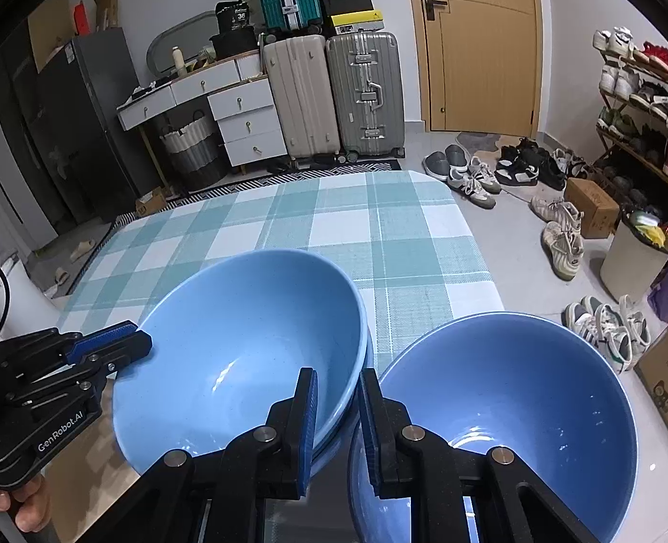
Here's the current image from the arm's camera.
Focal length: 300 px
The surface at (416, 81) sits 186 cm from the camera.
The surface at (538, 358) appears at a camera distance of 17 cm.
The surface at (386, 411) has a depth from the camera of 8 cm.
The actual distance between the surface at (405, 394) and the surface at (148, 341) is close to 17 cm.
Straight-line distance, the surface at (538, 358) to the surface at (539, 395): 3 cm.
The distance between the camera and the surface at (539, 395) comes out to 17 cm.
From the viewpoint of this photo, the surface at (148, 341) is 17 cm away.
